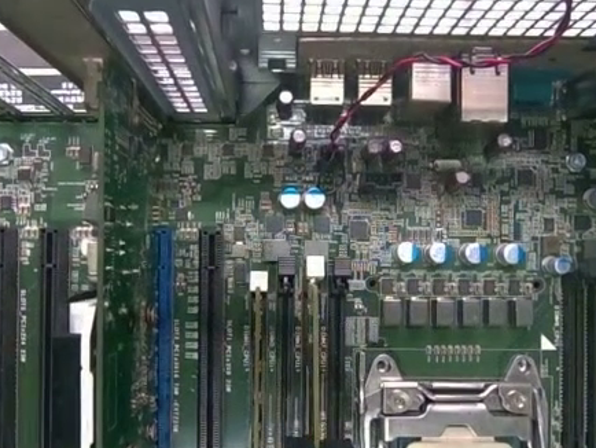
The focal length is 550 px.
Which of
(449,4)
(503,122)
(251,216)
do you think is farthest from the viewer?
(251,216)

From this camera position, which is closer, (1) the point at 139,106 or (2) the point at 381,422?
(1) the point at 139,106

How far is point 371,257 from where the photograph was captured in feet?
0.711

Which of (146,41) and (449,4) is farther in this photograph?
(449,4)

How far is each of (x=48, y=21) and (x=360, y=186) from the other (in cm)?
12.8

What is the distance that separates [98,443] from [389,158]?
0.144 m

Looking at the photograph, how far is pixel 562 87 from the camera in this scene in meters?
0.221

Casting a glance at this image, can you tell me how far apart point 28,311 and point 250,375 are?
0.300 feet

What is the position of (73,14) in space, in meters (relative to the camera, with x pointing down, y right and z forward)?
(-0.047, -0.050, 0.122)

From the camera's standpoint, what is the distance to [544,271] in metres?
0.220

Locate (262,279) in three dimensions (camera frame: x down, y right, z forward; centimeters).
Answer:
(2.0, -1.3, 19.6)

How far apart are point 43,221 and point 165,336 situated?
67 mm

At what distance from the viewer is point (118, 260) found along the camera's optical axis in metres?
0.153

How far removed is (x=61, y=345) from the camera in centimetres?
14.1

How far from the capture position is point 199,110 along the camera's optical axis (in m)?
0.201

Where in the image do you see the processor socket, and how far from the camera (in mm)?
(455,422), 207 mm

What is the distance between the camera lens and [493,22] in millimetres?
177

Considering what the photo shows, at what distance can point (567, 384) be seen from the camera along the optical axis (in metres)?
0.216
